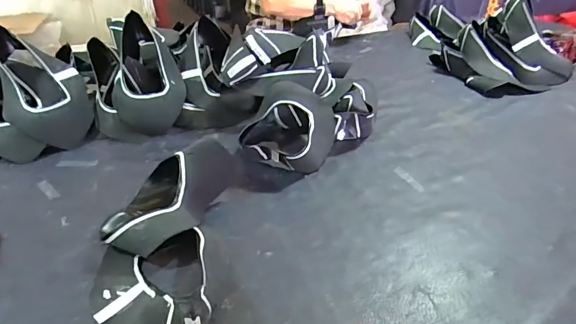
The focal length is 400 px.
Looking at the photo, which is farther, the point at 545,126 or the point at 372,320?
the point at 545,126

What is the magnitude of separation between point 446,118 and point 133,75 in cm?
69.3

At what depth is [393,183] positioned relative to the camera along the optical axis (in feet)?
2.19

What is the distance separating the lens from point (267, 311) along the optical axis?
1.516ft

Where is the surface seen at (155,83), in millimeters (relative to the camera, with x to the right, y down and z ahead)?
(-316, -187, 943)

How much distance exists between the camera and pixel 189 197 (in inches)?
23.20

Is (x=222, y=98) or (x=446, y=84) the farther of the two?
(x=446, y=84)

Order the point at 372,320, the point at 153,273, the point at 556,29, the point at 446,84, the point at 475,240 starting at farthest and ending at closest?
the point at 556,29, the point at 446,84, the point at 475,240, the point at 153,273, the point at 372,320

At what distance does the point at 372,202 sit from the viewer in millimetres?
627

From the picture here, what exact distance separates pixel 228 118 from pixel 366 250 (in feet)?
1.50

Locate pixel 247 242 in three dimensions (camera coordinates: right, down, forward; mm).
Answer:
(-56, 111, 545)

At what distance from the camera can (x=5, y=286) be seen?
19.25 inches

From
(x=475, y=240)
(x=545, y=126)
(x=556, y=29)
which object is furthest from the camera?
(x=556, y=29)

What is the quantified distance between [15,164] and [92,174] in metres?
0.16

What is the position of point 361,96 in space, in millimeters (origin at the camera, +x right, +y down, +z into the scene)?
(159, -141, 855)

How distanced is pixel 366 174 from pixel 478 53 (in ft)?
1.89

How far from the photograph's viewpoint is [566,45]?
117.2 centimetres

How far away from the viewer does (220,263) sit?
513mm

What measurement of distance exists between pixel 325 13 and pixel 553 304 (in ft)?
3.39

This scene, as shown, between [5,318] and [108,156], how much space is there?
0.35 meters

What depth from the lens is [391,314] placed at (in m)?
0.45

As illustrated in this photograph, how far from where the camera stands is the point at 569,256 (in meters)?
0.52
